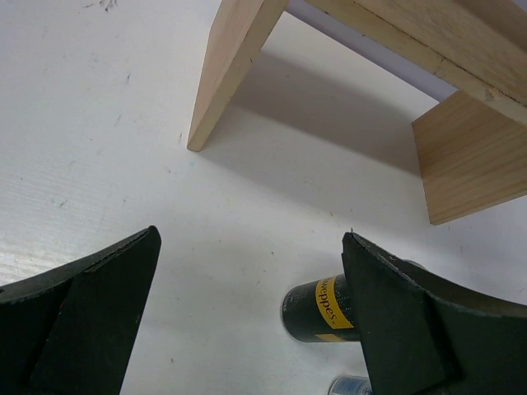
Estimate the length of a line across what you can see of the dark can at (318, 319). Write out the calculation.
Real size ≈ 5.2 cm
Endpoints: (309, 283), (324, 342)
Size in pixels = √((324 − 309)² + (342 − 283)²) = 61 px
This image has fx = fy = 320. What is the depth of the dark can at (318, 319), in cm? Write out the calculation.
Distance from the camera = focal length × real size / size in pixels = 320 × 5.2 / 61 = 27.3 cm
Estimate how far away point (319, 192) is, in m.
0.41
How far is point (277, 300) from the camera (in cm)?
33.1
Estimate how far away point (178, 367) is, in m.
0.27
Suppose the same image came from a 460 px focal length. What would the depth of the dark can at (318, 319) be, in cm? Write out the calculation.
Distance from the camera = focal length × real size / size in pixels = 460 × 5.2 / 61 = 39.2 cm
